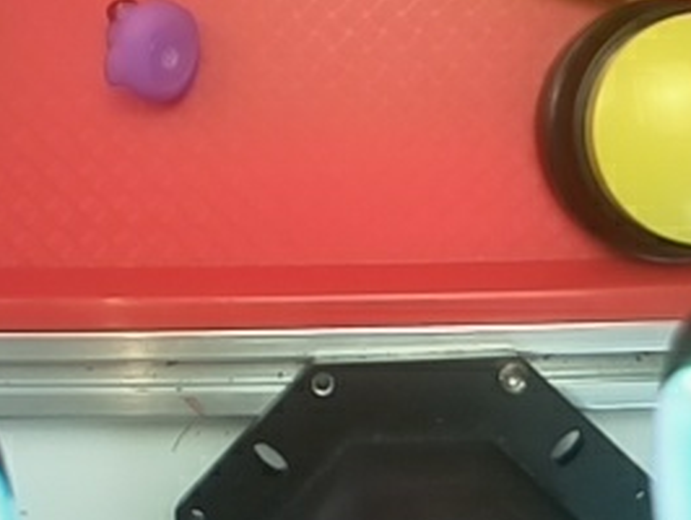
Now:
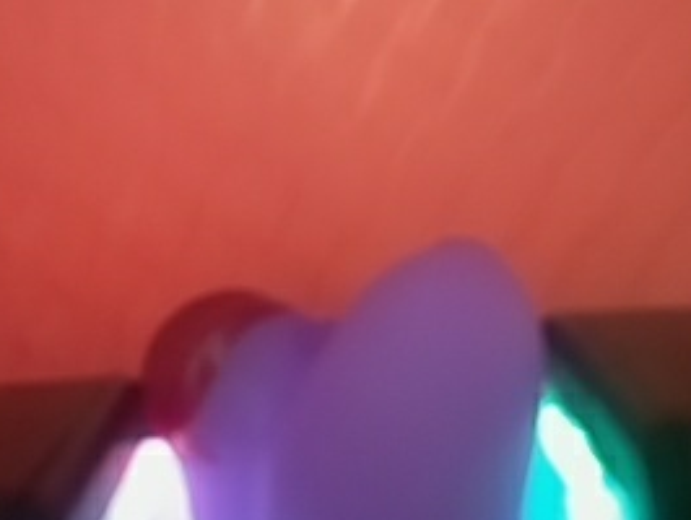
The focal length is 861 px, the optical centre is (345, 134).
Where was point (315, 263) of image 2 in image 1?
out of view
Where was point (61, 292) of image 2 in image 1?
out of view
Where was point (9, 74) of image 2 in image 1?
out of view
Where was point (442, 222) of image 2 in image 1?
out of view
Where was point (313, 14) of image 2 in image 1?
out of view
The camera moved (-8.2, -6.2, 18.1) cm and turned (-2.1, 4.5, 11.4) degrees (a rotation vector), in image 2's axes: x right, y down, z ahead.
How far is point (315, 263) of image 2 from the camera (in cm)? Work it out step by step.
Same point in image 1: out of view, so can't triangulate
Depth by eye ≈ 10.1 cm
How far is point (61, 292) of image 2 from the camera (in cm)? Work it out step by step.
Same point in image 1: out of view, so can't triangulate
Depth by eye ≈ 9.9 cm
